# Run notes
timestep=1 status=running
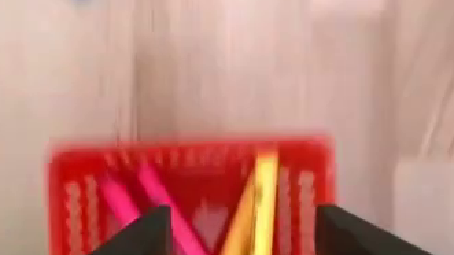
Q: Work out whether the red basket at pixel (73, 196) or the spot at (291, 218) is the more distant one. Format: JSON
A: {"value": "spot at (291, 218)"}
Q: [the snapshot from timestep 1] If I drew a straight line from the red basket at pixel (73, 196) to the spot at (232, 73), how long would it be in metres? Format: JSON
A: {"value_m": 0.103}
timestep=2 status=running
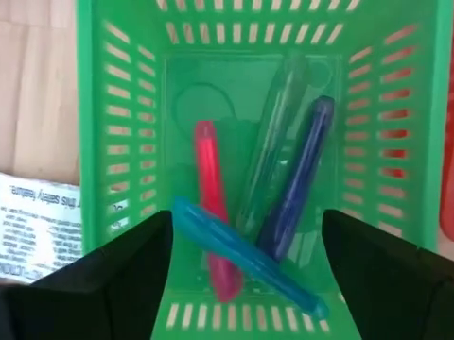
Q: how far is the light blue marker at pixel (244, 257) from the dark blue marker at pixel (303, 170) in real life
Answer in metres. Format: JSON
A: {"value_m": 0.048}
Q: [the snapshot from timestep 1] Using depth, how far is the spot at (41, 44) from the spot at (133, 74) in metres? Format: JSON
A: {"value_m": 0.048}
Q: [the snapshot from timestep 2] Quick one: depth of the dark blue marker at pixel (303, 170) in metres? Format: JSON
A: {"value_m": 0.143}
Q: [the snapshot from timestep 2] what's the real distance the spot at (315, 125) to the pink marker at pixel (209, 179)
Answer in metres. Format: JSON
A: {"value_m": 0.056}
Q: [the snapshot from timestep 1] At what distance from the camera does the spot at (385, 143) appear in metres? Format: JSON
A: {"value_m": 0.246}
